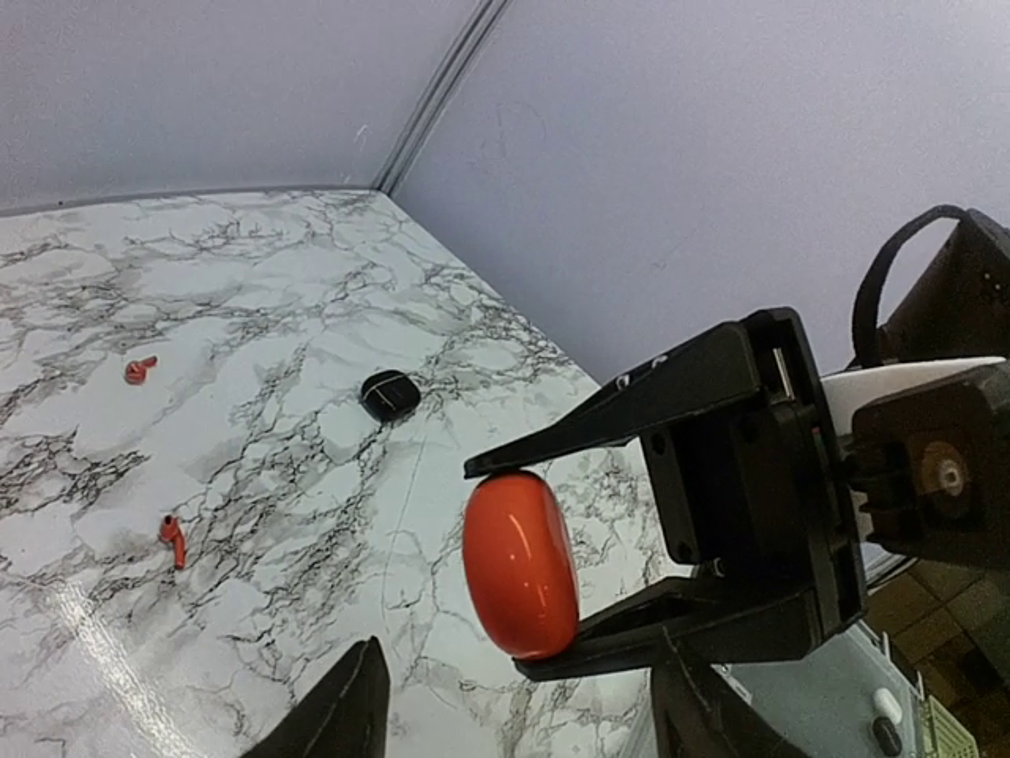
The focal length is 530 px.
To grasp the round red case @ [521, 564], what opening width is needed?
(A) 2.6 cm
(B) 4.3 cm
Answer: A
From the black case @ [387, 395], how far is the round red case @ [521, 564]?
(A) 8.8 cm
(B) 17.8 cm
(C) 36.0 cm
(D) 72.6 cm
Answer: C
